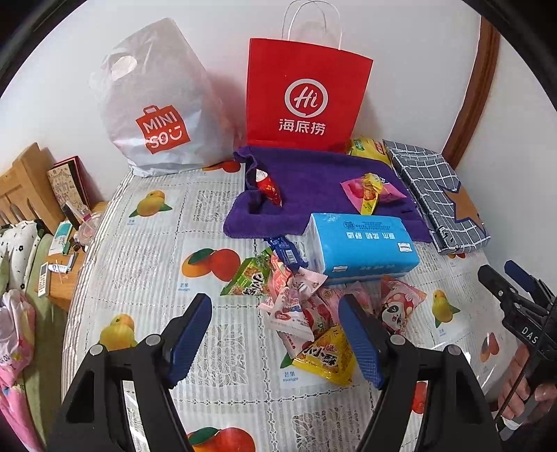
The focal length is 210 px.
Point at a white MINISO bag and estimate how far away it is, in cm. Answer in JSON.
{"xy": [161, 110], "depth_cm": 27.7}
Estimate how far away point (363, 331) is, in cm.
8.0
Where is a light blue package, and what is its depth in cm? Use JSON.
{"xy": [348, 247], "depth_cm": 25.2}
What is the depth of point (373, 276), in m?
0.275
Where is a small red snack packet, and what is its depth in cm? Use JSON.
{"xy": [267, 187], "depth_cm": 32.9}
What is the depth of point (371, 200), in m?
0.350
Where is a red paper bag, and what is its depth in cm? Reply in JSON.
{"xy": [306, 91], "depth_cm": 32.8}
